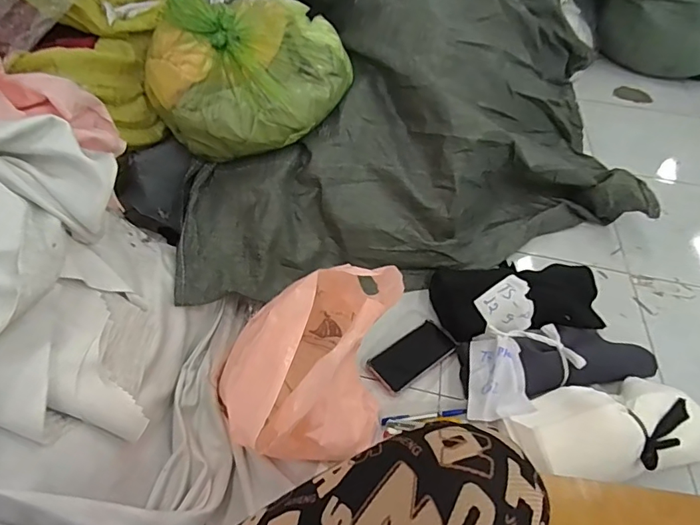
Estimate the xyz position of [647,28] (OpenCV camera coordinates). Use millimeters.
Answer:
(1039, -821, 1730)

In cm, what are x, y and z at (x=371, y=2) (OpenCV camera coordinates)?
(4.0, -51.3, 92.9)

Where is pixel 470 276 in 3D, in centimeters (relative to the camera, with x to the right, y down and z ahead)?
(23.5, 2.7, 94.6)

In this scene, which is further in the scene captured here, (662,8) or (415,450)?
(662,8)

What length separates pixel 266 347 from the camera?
21.14 inches

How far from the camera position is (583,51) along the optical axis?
48.39 inches

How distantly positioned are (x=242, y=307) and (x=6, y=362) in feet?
1.364

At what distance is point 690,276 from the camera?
3.621 ft

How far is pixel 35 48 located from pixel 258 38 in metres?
0.355

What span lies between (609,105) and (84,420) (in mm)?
1874

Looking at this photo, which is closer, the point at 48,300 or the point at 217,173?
the point at 48,300

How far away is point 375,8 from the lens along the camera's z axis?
3.027 ft

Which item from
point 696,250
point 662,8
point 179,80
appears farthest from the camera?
point 662,8

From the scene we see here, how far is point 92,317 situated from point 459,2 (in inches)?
36.36

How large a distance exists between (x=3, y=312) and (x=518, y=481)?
1.616ft

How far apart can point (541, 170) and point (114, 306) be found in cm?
89.5

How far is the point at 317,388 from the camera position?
50.4 centimetres

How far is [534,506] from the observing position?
0.966ft

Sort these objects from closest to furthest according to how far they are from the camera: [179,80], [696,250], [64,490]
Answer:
[64,490], [179,80], [696,250]

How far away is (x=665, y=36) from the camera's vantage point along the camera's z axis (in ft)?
5.618

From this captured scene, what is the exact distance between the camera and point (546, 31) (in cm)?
112.7

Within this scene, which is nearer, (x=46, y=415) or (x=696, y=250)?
(x=46, y=415)

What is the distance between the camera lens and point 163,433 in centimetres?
67.0
